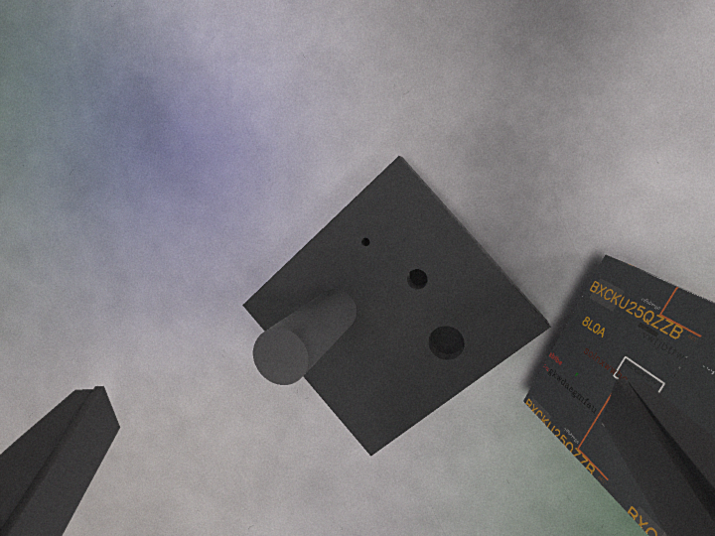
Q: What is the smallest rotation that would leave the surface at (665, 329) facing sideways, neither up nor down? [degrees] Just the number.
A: 31
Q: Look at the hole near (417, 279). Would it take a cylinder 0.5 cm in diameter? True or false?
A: true
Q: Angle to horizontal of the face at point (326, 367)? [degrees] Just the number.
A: 0
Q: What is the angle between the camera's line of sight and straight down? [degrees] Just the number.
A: 17
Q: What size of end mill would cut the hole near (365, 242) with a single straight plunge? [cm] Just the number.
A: 0.4
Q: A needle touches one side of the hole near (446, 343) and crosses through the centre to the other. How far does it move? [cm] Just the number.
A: 1.7
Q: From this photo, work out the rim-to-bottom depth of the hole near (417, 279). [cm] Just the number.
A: 0.9
